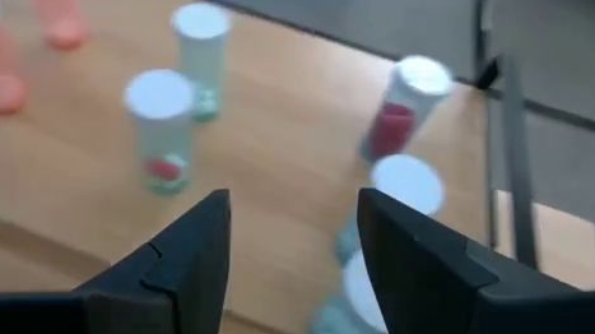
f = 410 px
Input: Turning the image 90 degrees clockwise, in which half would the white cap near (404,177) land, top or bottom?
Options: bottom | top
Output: bottom
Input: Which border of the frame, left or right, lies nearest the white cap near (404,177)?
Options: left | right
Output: right
